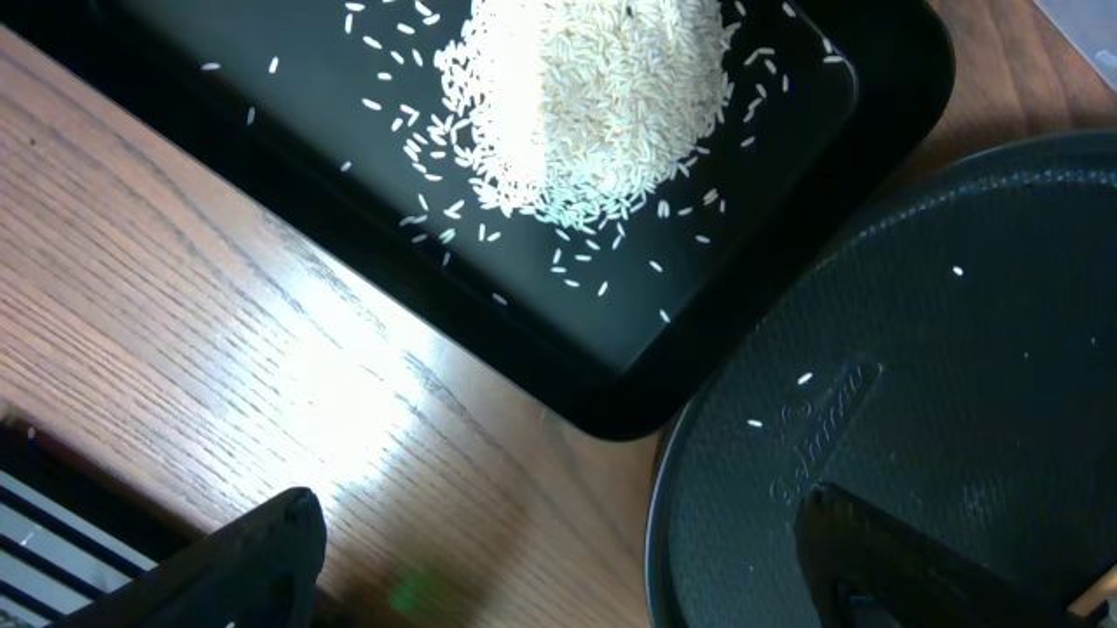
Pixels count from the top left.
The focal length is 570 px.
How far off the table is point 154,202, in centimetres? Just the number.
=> 0.0
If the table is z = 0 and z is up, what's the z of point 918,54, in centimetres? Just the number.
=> 3.3
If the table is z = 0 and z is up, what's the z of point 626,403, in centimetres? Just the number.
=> 1.9
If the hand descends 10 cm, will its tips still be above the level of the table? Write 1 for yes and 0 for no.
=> 1
